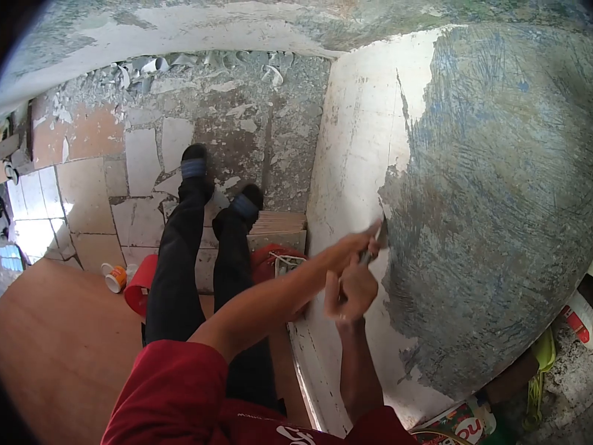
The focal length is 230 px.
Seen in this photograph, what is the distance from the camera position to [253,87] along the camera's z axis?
0.743m

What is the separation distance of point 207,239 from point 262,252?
33.4cm

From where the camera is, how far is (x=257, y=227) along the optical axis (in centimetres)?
88.0

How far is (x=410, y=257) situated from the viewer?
357 millimetres

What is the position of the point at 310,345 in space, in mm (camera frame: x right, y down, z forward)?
(52, 509, 844)

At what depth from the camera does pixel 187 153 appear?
2.597 feet

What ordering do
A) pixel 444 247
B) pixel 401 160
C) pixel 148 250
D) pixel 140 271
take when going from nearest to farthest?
1. pixel 444 247
2. pixel 401 160
3. pixel 140 271
4. pixel 148 250

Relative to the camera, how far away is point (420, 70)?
299 millimetres

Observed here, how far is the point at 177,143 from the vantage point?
0.788 metres

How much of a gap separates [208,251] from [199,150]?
49.1 cm

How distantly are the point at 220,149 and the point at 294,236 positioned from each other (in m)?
0.454

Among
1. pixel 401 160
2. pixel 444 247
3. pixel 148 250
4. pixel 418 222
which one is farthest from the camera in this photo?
pixel 148 250

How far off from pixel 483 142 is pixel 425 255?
199 millimetres

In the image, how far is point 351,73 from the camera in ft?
1.820

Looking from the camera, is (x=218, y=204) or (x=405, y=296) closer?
(x=405, y=296)

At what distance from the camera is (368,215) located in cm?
49.2

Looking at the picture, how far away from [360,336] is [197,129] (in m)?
0.866

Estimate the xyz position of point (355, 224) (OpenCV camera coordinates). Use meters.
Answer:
(0.146, 0.005, 0.557)

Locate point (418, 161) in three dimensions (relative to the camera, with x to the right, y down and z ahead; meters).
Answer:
(0.203, -0.106, 0.335)

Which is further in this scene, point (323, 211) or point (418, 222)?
point (323, 211)

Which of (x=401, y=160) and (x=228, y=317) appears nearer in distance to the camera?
(x=228, y=317)

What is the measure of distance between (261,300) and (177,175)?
2.536ft

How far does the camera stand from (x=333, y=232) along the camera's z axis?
68.9cm
